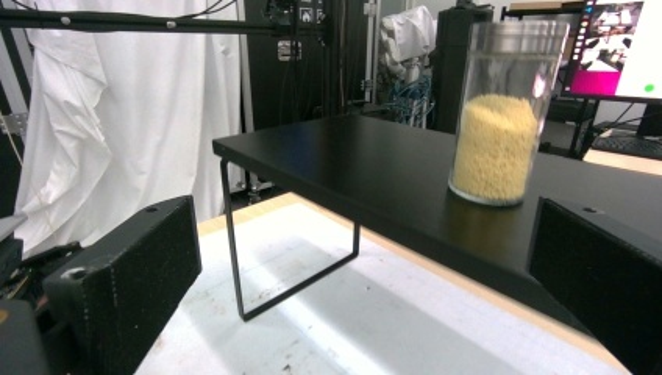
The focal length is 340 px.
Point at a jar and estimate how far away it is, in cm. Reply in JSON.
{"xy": [505, 110], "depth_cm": 18.5}
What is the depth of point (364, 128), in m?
0.384
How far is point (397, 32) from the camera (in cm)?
258.5
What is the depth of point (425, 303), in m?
0.432
